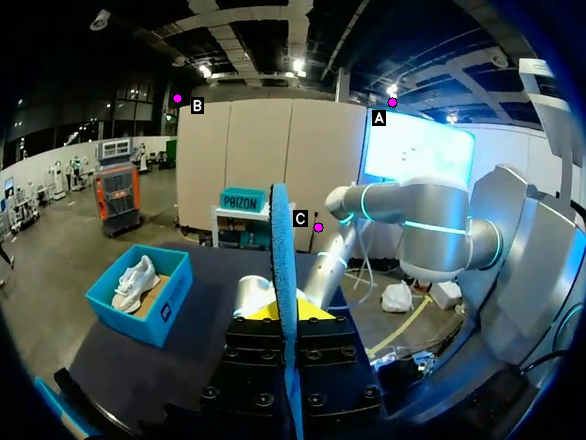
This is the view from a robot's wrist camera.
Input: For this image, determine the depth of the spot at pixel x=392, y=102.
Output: From where the picture was taken, the spot at pixel x=392, y=102 is about 15.8 feet away.
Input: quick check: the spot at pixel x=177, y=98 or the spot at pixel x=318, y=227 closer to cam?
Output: When the spot at pixel x=177, y=98 and the spot at pixel x=318, y=227 are compared by distance to the camera, the closer is the spot at pixel x=318, y=227.
